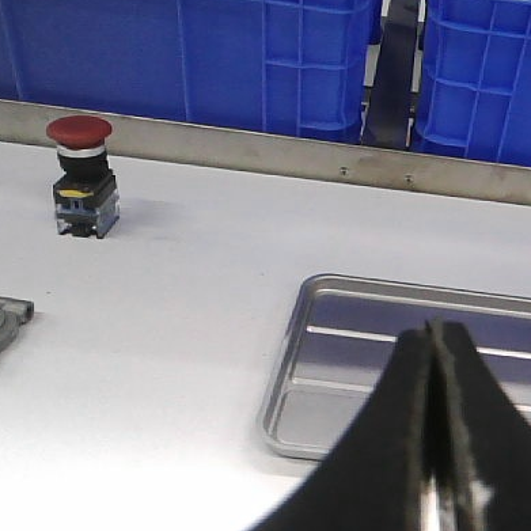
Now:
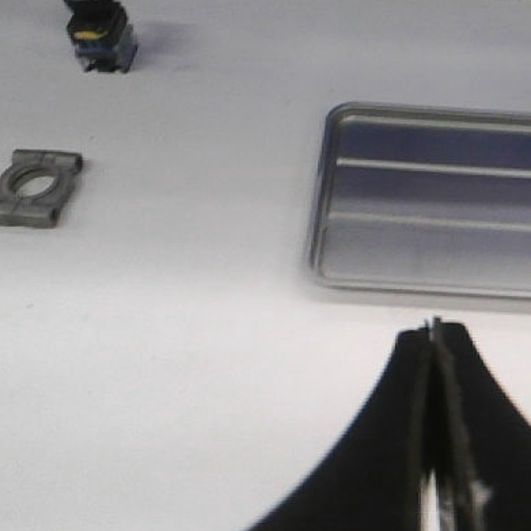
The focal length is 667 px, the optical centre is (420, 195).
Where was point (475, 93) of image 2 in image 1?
[453, 277]
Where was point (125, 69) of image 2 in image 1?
[101, 236]
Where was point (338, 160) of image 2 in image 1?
[308, 328]
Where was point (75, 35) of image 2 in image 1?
[60, 193]
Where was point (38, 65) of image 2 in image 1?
[14, 226]
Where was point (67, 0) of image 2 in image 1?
[62, 158]
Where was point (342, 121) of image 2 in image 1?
[317, 292]
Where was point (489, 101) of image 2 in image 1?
[466, 285]
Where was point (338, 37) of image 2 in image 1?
[320, 222]
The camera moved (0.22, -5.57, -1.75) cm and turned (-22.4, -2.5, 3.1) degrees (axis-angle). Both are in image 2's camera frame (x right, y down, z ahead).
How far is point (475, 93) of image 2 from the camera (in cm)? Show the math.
Match in image 1: (453, 277)
Lens distortion: small
Without the rotation = (453, 277) rotated by (22.4, 2.5, -3.1) degrees = (481, 8)
Disparity in y = 8 - 93 = -85 px
Pixels from centre = 8 - 195 = -187 px
Depth = (focal length · move down - pixels from centre · move ahead) / disparity = (667 · (-5.57) - (-187) · (-1.75)) / (-85) = (-3715.19 - 327.25) / (-85) = -4042.44 / (-85) = 47.6 cm
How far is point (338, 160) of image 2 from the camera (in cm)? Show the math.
Match in image 1: (308, 328)
Lens distortion: small
Without the rotation = (308, 328) rotated by (22.4, 2.5, -3.1) degrees = (338, 69)
Disparity in y = 69 - 160 = -91 px
Pixels from centre = 69 - 195 = -126 px
Depth = (focal length · move down - pixels from centre · move ahead) / disparity = (667 · (-5.57) - (-126) · (-1.75)) / (-91) = (-3715.19 - 220.5) / (-91) = -3935.69 / (-91) = 43.2 cm
